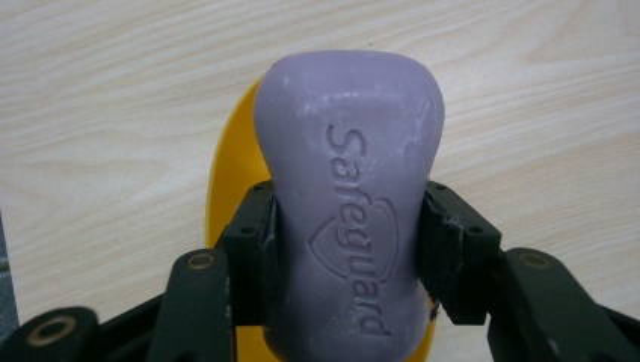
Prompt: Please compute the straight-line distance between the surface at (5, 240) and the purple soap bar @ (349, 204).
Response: approximately 22 centimetres

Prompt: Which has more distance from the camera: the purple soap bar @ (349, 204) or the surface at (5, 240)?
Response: the surface at (5, 240)

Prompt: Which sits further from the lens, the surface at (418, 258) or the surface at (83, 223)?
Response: the surface at (83, 223)

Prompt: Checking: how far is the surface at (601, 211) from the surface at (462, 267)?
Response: approximately 17 centimetres

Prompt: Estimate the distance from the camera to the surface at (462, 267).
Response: approximately 7 centimetres

